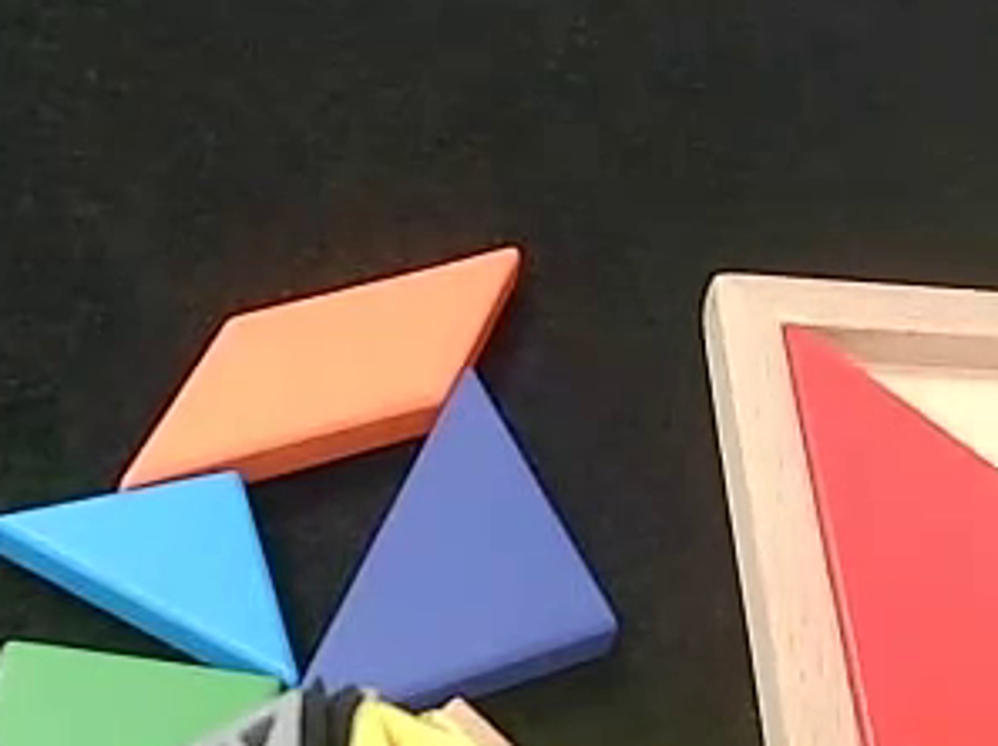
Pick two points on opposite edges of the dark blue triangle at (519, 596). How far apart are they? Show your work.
Physical size ~ 3.3 cm
Edge pixels: (383, 524), (611, 646)
Apparent size = sqrt((611 - 383)**2 + (646 - 524)**2) = 259 px
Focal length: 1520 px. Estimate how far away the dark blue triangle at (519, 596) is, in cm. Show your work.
Distance = focal length * physical size / apparent size = 1520 * 3.3 / 259 = 19.4 cm
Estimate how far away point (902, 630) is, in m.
0.196
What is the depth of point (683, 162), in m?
0.254
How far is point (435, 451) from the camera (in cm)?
20.6
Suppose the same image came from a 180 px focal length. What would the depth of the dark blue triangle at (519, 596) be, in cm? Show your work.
Distance = focal length * physical size / apparent size = 180 * 3.3 / 259 = 2.3 cm
